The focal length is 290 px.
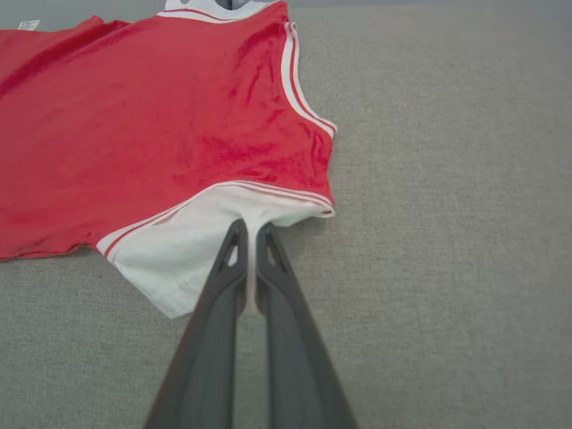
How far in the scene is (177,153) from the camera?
236 millimetres

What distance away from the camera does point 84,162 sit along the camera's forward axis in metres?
0.235

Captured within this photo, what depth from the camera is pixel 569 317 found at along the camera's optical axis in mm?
193

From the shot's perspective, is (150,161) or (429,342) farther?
(150,161)

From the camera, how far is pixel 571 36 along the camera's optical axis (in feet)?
1.070

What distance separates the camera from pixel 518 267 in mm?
205

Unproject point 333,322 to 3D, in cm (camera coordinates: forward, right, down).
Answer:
(18.8, 2.9, 6.7)

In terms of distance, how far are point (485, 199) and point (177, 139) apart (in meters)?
0.244

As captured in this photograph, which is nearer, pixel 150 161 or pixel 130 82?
pixel 150 161

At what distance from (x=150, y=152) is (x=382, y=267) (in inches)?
7.96

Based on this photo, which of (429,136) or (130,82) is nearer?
(429,136)

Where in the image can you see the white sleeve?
[179, 249]

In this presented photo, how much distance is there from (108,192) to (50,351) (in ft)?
0.391

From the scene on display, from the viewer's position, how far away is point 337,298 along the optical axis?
193 millimetres

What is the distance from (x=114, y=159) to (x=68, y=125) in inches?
2.86

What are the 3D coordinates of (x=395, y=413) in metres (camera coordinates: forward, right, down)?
(0.171, 0.062, 0.113)

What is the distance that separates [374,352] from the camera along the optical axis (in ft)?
0.599

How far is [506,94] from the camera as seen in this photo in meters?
0.275
